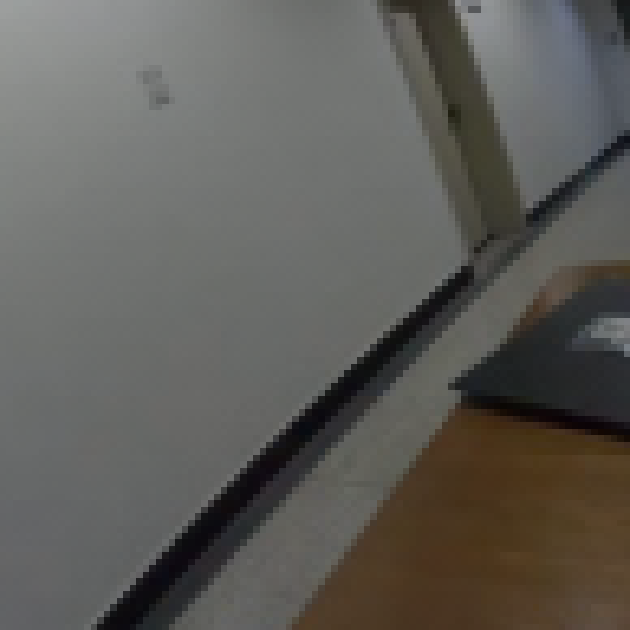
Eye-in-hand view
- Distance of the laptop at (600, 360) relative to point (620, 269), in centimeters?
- 29.7 centimeters
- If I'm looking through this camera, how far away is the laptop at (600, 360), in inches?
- 19.8 inches
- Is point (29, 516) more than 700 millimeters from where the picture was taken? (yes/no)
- Yes
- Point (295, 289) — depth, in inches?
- 90.7 inches
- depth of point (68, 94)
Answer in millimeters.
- 1604 millimeters
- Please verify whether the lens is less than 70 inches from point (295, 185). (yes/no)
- No
